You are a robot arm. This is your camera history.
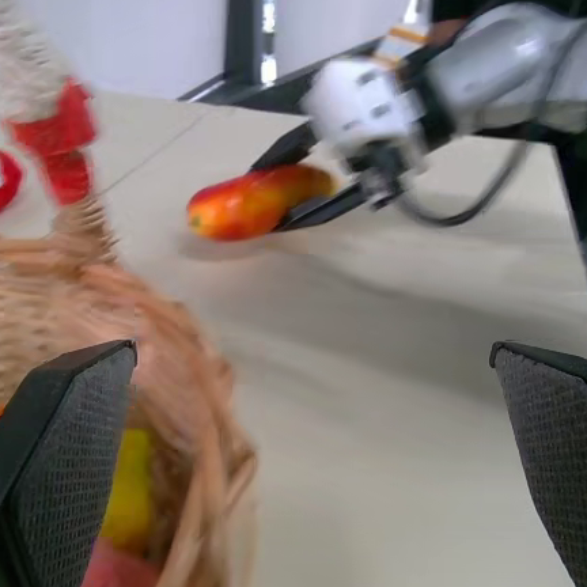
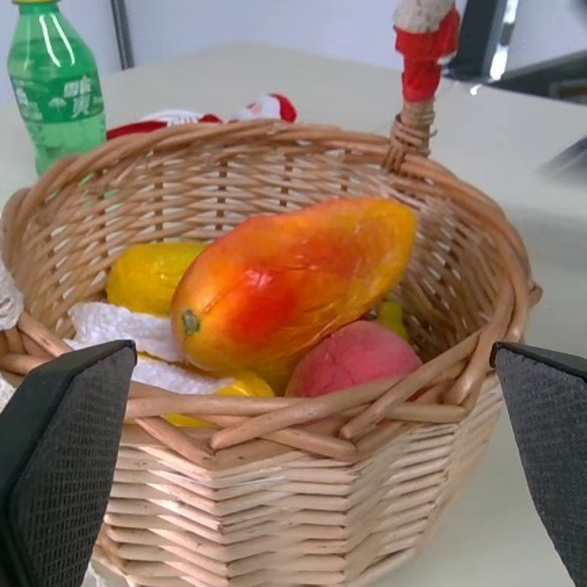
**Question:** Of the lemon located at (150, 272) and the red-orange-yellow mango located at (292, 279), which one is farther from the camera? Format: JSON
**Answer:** {"result": "lemon"}

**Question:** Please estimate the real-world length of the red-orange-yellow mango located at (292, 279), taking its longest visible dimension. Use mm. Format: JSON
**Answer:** {"result_mm": 104}

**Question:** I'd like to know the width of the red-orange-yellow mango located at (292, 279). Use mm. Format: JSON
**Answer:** {"result_mm": 54}

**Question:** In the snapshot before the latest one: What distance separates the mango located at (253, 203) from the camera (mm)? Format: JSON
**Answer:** {"result_mm": 354}

